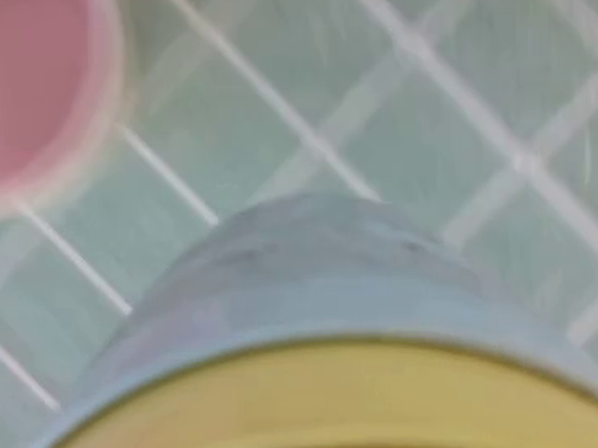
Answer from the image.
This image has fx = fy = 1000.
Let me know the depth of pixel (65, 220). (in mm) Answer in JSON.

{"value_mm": 330}

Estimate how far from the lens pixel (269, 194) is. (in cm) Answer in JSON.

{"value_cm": 33.0}

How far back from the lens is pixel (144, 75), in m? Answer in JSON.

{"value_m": 0.324}

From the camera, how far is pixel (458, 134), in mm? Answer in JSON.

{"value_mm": 340}

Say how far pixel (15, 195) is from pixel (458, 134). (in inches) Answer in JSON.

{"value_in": 6.0}

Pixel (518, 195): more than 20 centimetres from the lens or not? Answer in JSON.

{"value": true}

